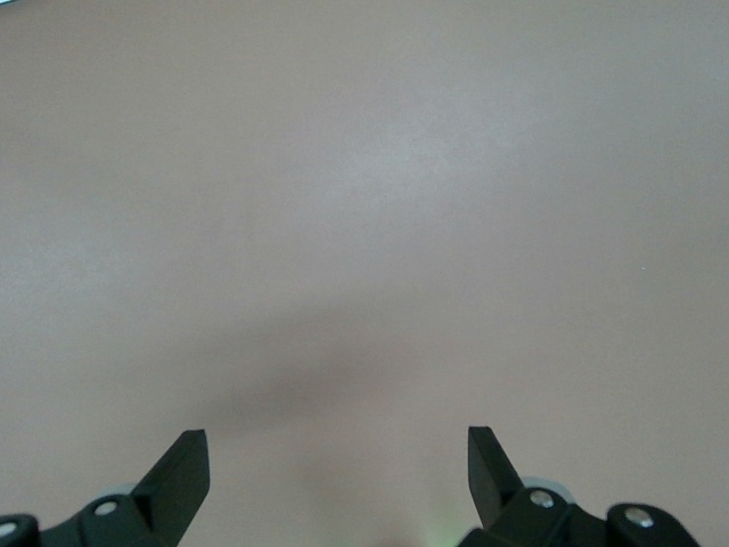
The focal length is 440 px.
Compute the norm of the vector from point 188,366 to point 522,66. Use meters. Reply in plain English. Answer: Taking depth into account, point 188,366 and point 522,66 are 0.646 m apart.
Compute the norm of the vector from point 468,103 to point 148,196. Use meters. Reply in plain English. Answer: Taking depth into account, point 468,103 and point 148,196 are 0.474 m apart.
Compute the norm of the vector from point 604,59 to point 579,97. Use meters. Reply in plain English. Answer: Taking depth into account, point 604,59 and point 579,97 are 0.060 m apart.
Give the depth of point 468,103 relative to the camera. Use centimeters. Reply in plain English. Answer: The distance from the camera to point 468,103 is 61.3 cm.
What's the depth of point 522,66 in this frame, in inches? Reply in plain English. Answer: The estimated depth of point 522,66 from the camera is 23.9 in.
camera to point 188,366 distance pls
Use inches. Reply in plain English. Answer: Seen from the camera, point 188,366 lies at a depth of 25.9 in.
